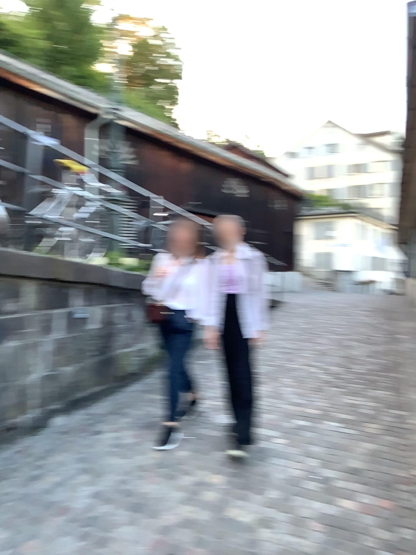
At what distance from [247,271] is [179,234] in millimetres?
620

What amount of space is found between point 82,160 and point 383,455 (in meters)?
3.56

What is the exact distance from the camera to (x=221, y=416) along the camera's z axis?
3.94 m

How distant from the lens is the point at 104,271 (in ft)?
14.0

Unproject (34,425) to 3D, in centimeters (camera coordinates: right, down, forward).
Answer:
(-133, 118, 355)

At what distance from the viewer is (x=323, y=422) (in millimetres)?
3824

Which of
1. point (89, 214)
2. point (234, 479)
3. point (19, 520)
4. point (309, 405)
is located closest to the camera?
point (19, 520)

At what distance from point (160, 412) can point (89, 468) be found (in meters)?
1.08

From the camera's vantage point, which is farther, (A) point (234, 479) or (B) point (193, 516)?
(A) point (234, 479)

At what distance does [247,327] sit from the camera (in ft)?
11.1

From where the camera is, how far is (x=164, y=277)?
11.9ft

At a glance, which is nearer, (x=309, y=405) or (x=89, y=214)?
(x=309, y=405)

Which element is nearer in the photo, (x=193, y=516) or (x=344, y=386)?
(x=193, y=516)

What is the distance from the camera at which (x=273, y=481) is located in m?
2.88

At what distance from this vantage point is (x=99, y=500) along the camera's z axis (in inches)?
104

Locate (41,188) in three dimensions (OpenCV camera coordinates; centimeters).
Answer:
(-138, -69, 384)

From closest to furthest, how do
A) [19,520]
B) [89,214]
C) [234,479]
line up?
[19,520]
[234,479]
[89,214]

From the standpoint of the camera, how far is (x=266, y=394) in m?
4.53

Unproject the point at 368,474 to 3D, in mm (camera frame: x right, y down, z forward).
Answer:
(1043, 1315, 2980)

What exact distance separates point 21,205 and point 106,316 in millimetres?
1368

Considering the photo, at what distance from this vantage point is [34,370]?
3.56 m

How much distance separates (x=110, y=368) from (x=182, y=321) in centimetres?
139

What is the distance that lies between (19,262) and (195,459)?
1.87 metres
